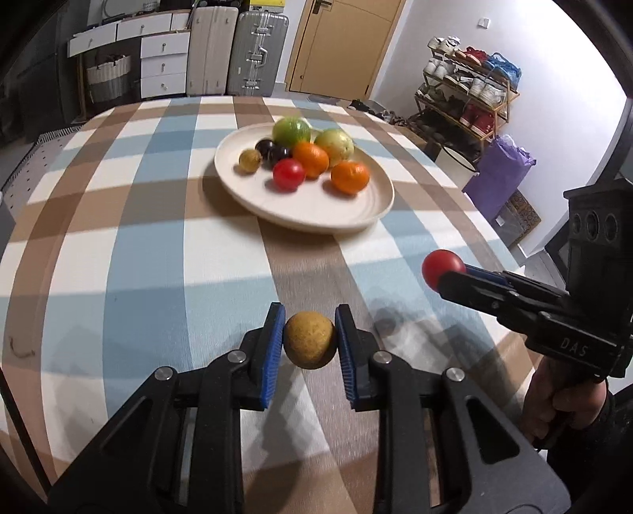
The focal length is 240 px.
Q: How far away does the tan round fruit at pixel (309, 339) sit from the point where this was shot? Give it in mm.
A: I'd estimate 105 mm.
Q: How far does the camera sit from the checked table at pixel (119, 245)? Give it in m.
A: I'd estimate 0.166 m.
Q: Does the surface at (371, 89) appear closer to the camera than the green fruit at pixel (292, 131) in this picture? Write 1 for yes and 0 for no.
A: 0
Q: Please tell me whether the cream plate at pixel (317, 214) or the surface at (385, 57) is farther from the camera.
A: My answer is the surface at (385, 57).
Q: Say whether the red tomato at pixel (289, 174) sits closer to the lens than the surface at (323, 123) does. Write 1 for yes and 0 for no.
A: 1
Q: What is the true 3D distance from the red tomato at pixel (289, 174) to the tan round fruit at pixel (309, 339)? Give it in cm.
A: That's roughly 18.9 cm.
